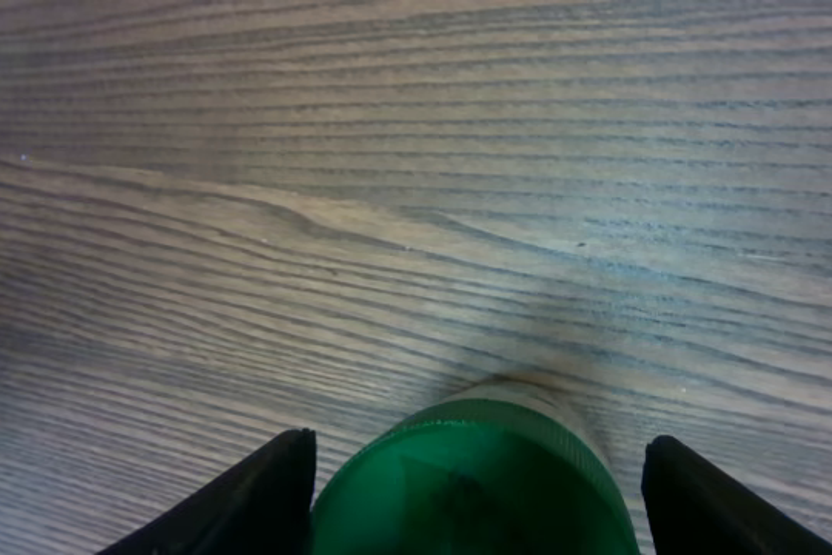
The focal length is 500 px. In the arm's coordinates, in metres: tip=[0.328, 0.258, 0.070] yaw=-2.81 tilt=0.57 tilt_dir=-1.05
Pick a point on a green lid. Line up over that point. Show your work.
Green lid: pixel (475, 486)
Spot straight below the gripper: (483, 458)
Error right in the picture ≈ 0.001 m
Error up in the picture ≈ -0.001 m
Picture right, in the arm's axes = (cos(yaw), sin(yaw)) = (cos(-2.81), sin(-2.81)) = (-0.946, -0.326)
Picture up, in the arm's axes = (-sin(yaw), cos(yaw)) = (0.326, -0.946)
Move = error right × picture right + error up × picture up = 0.001 × (-0.946, -0.326) + (-0.001) × (0.326, -0.946) = (-0.001, 0.001) m
Goal = tip + move = (0.328, 0.258) + (-0.001, 0.001) = (0.327, 0.259) m
Length of the move = √((-0.001)² + 0.001²) = 0.001 m
Lined up already (within 0.02 m)? 0.001 < 0.02, so yes
